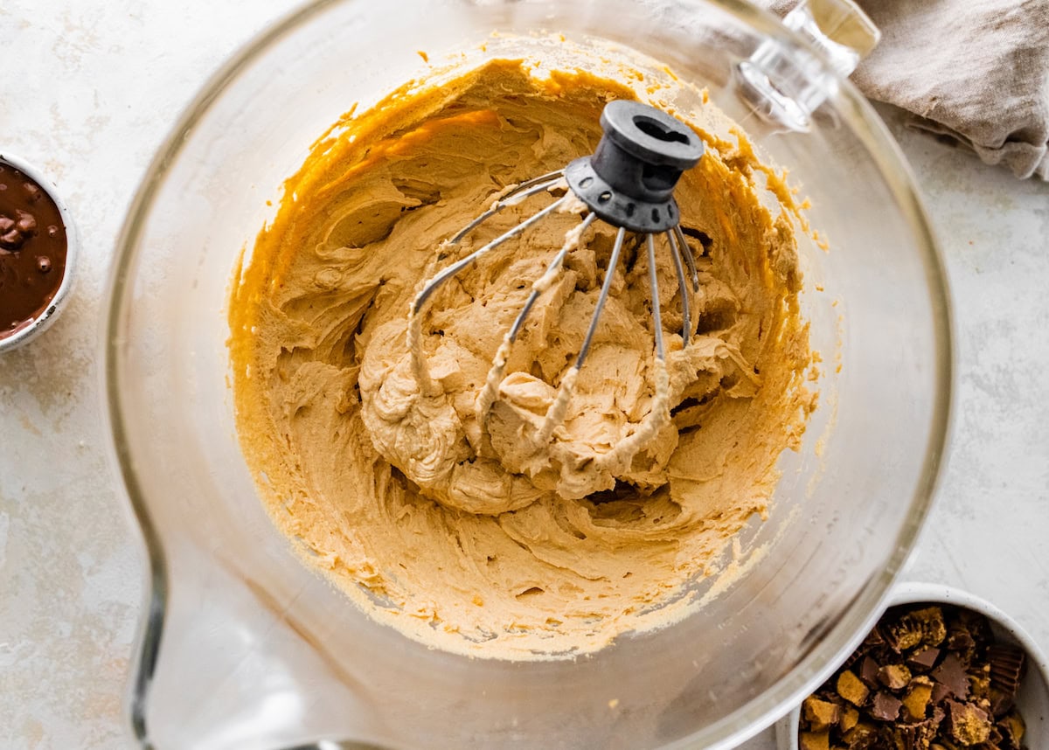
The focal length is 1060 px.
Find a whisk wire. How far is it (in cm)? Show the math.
Pixel: (520, 322)
Opposite edges: (478, 420), (592, 213)
Size in the image = √((592 − 478)² + (420 − 213)²) = 236 px
Real size ≈ 7.5 cm
Depth = focal length × real size / size in the image = 1060 × 7.5 / 236 = 33.7 cm
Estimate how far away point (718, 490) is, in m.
0.385
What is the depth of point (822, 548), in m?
0.350
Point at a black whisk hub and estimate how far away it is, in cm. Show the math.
Pixel: (635, 167)
Opposite edges: (608, 222), (662, 111)
Size in the image = √((662 − 608)² + (222 − 111)²) = 123 px
Real size ≈ 3.6 cm
Depth = focal length × real size / size in the image = 1060 × 3.6 / 123 = 31.0 cm
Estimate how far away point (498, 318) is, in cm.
37.6
